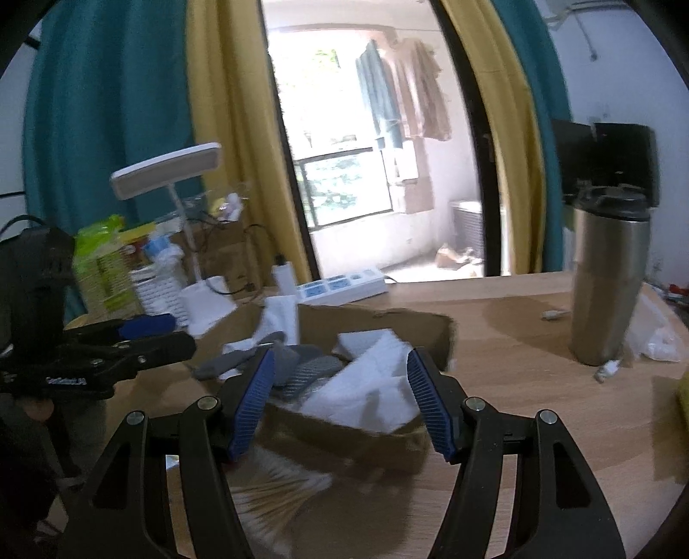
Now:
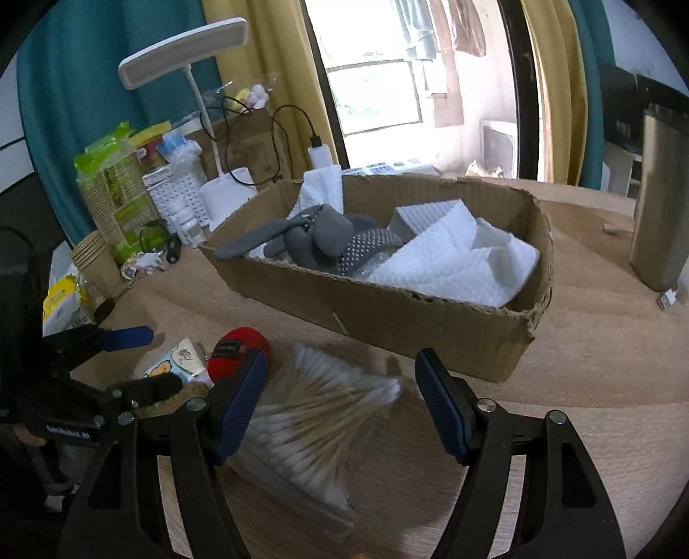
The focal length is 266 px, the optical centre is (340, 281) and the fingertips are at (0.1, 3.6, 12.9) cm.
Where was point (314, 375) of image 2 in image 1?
[267, 469]
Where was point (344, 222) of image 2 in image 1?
[292, 355]
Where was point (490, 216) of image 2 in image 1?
[417, 338]
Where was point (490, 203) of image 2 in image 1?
[417, 328]
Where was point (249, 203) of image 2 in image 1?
[221, 322]
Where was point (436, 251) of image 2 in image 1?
[362, 378]
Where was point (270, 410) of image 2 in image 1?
[235, 490]
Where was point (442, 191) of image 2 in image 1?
[375, 320]
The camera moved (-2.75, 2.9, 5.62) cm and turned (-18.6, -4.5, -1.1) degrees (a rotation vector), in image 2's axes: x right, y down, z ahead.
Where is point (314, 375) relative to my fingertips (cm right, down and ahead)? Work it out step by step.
In image 1: (267, 469)
Lens distortion: too large to triangulate
Depth ~ 13.4 cm
Right of the camera ~ -1.4 cm
Down from the camera ~ 5.0 cm
Offset = (right, down, depth) - fingertips = (-1.4, 5.0, 13.4) - (0.1, 3.6, 12.9) = (-1.5, 1.4, 0.5) cm
If I closed now, would that point be between the fingertips? maybe
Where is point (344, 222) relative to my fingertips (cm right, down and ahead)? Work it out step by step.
In image 1: (292, 355)
Lens distortion: too large to triangulate
Depth ~ 16.6 cm
Right of the camera = (x - centre x) * depth / focal length = (344 - 340) * 16.6 / 266 = 0.2 cm
Down from the camera = (y - centre y) * depth / focal length = (222 - 281) * 16.6 / 266 = -3.7 cm
Offset = (right, down, depth) - fingertips = (0.2, -3.7, 16.6) - (0.1, 3.6, 12.9) = (0.1, -7.3, 3.7) cm
If I closed now, would that point be between the fingertips? no
